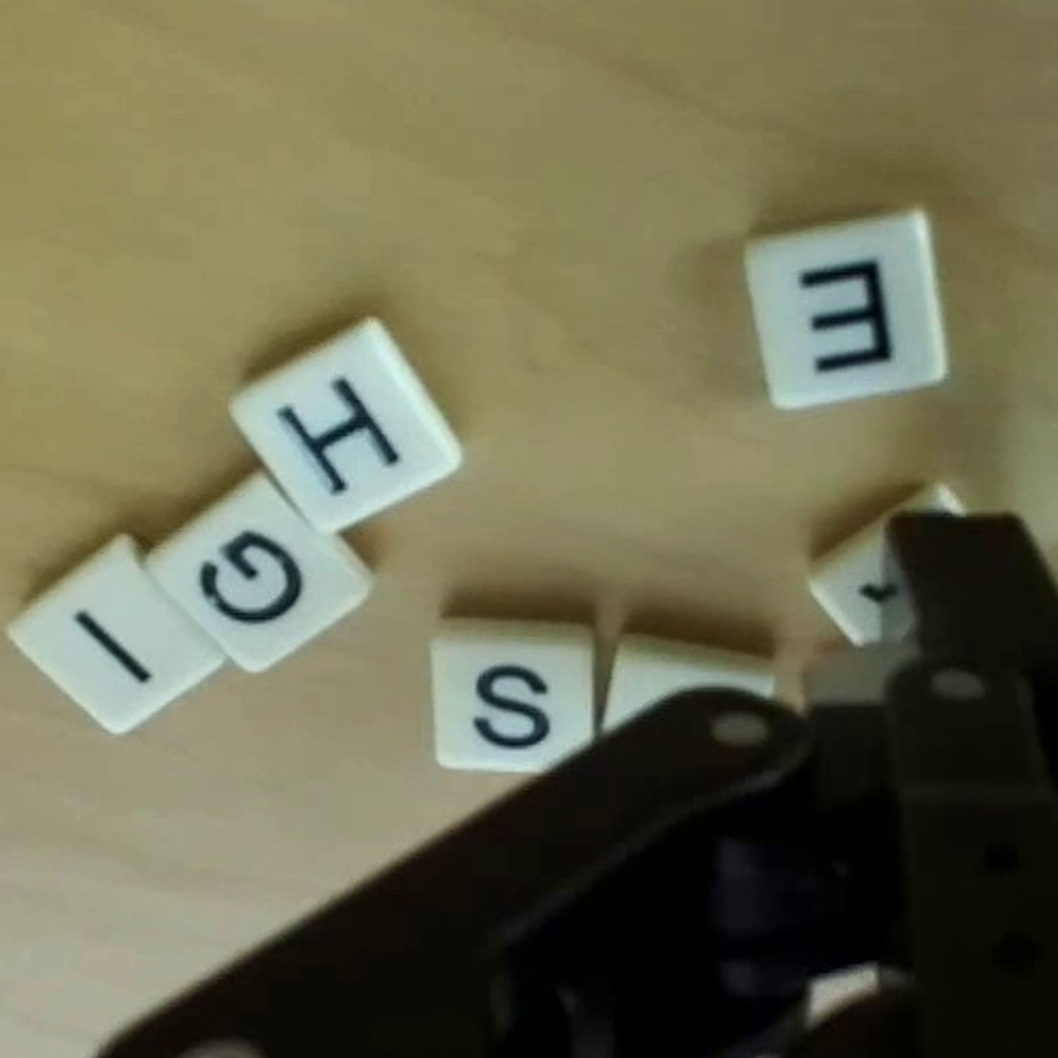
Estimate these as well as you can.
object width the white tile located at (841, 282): 1.9 centimeters
